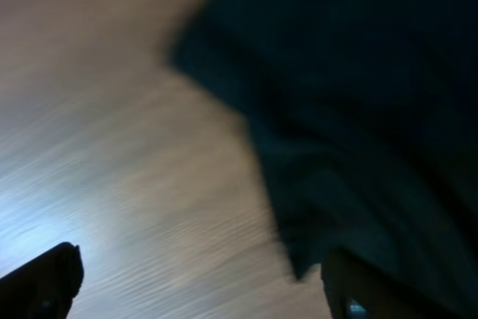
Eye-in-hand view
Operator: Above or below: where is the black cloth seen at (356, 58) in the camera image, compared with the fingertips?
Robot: above
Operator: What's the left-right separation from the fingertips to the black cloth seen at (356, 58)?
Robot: right 4.3 inches
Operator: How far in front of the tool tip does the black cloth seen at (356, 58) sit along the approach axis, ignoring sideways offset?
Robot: 6.3 inches
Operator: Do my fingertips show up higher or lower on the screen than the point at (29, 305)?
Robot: higher
